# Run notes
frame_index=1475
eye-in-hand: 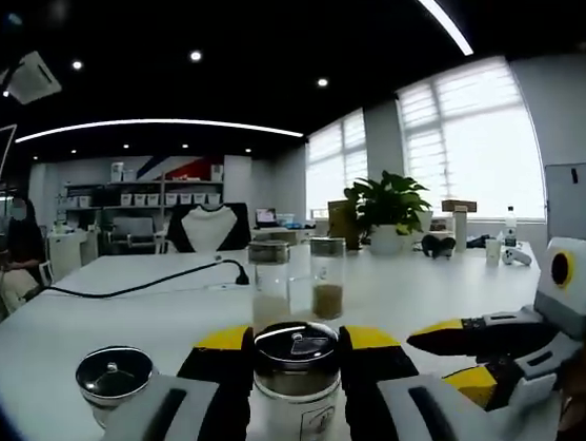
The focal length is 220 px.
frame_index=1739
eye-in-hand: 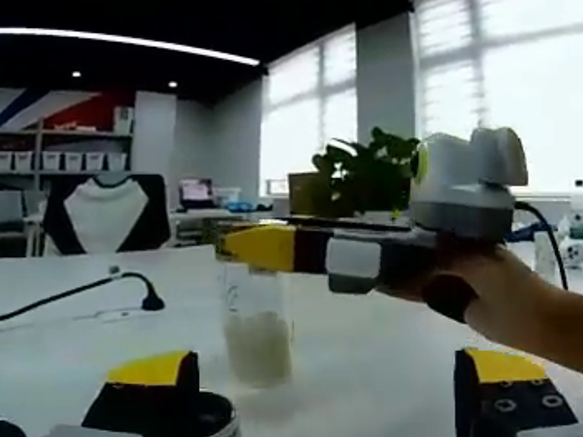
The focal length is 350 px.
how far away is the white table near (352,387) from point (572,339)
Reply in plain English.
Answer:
Best guess: 19.5 centimeters.
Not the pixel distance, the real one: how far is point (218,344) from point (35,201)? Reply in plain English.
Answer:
Roughly 473.7 centimeters in a straight line.
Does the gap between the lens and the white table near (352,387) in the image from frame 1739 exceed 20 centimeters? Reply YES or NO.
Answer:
YES
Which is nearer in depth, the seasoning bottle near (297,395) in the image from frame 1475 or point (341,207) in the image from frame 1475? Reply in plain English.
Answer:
The seasoning bottle near (297,395) in the image from frame 1475, it seems.
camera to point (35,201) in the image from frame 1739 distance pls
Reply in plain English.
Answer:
About 373.2 centimeters from the camera.
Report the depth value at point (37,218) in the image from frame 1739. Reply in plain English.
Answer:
Approximately 258.7 centimeters.
